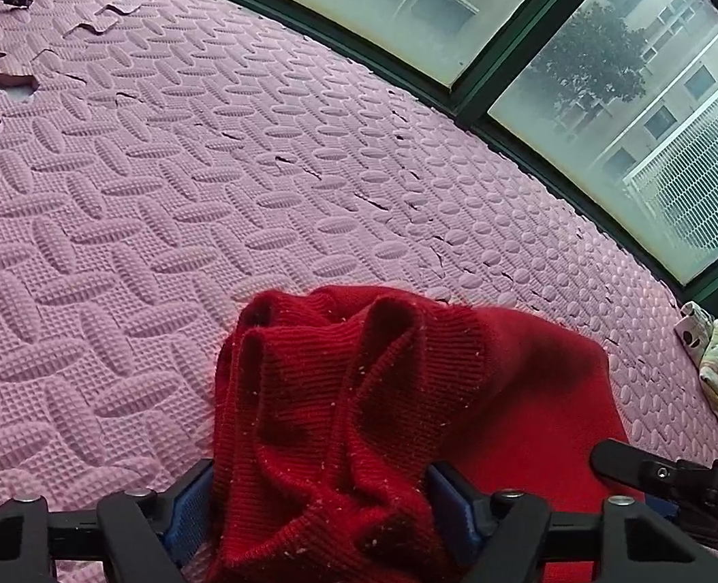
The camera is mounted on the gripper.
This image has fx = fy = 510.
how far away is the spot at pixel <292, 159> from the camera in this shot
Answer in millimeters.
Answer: 329
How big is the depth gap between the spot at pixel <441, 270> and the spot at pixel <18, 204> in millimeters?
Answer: 156
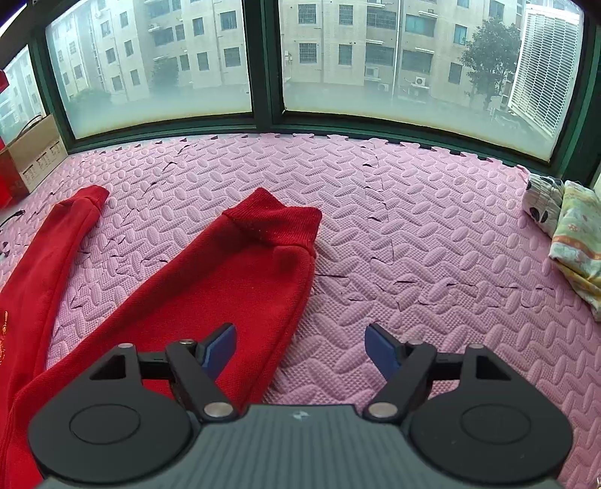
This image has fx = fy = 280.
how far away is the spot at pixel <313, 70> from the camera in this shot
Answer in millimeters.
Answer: 391
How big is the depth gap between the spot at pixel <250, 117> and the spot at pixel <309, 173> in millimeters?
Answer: 125
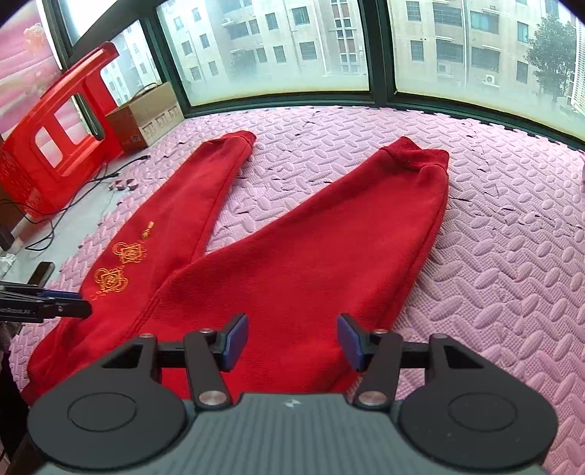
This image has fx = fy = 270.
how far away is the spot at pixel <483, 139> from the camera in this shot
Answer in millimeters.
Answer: 337
